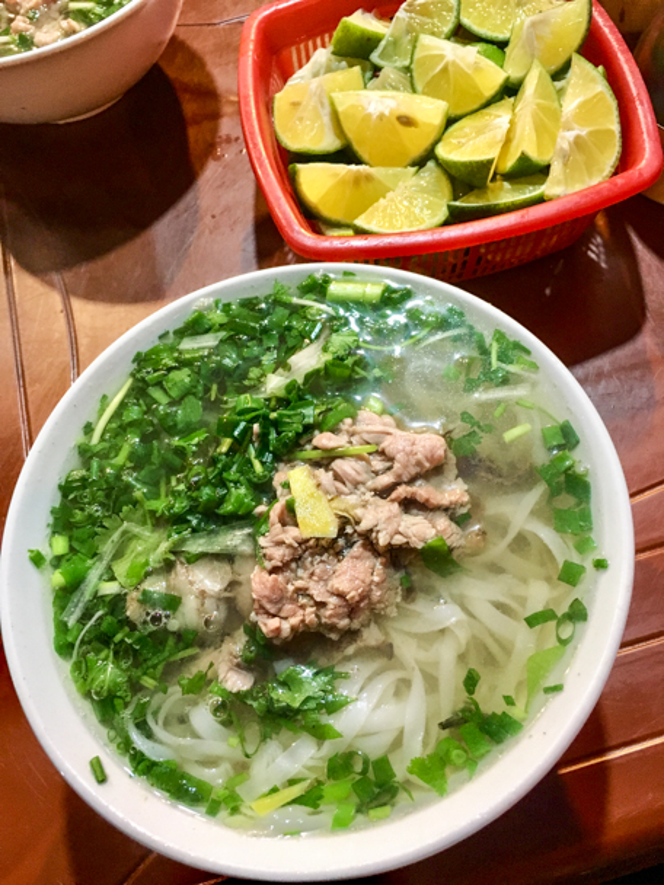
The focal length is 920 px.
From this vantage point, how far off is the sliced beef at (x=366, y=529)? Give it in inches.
About 10.7 in from the camera.
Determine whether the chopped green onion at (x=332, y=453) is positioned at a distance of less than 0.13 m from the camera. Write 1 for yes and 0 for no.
0
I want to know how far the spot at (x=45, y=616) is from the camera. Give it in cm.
Its depth is about 27.9 cm.
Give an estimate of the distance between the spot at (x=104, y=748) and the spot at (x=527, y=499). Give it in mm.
Roughly 147 mm.
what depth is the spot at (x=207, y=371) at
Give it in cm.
I'd estimate 30.2 cm.
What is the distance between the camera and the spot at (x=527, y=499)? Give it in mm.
286 mm or so.
